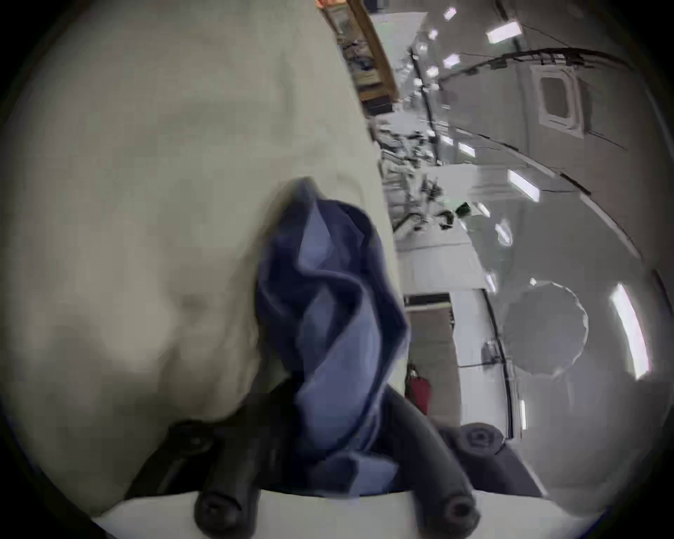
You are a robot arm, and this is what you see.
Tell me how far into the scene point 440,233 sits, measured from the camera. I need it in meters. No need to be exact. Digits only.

3.52

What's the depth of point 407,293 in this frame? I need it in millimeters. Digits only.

2986

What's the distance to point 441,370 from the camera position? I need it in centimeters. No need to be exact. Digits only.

104

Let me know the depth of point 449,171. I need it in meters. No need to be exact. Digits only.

4.71

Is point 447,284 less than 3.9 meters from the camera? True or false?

true

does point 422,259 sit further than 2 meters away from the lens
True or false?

true

